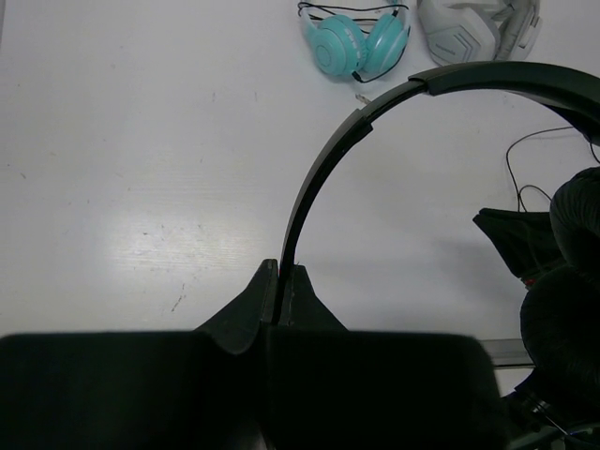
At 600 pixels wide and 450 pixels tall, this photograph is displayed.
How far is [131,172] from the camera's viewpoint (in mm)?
524

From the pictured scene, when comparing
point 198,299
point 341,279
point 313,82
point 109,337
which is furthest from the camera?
point 313,82

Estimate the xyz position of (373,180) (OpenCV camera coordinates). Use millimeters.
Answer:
(115, -75, 578)

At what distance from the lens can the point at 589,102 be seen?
102 mm

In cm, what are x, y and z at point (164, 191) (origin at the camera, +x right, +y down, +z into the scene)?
(-19.4, -5.3, 52.8)

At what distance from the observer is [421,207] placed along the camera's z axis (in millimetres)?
584

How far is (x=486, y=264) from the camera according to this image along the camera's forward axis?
0.587 meters

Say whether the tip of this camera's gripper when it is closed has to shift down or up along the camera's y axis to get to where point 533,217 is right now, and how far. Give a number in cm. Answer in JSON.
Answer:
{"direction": "up", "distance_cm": 2.7}

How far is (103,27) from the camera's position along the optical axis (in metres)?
0.547

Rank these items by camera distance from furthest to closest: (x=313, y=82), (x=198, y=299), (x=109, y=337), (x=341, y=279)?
(x=313, y=82) → (x=341, y=279) → (x=198, y=299) → (x=109, y=337)

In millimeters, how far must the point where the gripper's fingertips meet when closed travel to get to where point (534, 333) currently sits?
124

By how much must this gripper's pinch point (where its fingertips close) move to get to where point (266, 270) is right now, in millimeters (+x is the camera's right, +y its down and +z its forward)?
(-6, -1, -16)

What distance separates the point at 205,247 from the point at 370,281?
248 millimetres

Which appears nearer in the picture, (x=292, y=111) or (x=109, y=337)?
(x=109, y=337)

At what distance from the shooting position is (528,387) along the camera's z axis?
170 mm

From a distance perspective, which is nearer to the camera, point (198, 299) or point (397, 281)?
point (198, 299)

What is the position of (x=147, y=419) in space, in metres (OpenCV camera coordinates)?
(-0.012, 0.016, 0.030)

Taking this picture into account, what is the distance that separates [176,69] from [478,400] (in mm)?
617

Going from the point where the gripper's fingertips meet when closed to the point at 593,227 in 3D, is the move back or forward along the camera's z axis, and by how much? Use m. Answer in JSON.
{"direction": "back", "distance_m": 0.019}

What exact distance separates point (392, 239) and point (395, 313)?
0.112 m

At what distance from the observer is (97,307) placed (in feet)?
1.618

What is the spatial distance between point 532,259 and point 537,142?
1.199 feet

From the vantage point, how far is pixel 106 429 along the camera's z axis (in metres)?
0.030

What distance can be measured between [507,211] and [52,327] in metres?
0.582

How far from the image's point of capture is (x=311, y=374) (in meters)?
0.032

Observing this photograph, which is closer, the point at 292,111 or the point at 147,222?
the point at 147,222

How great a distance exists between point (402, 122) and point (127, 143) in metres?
0.427
